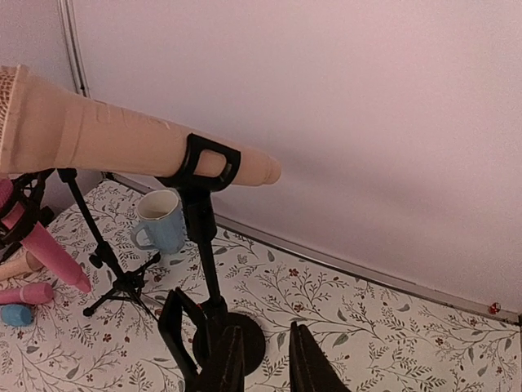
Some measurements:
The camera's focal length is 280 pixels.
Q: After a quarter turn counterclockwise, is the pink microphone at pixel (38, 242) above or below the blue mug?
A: below
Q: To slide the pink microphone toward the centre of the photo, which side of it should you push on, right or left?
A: left
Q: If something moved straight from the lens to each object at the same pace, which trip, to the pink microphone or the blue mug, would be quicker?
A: the pink microphone
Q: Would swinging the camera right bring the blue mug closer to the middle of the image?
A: no
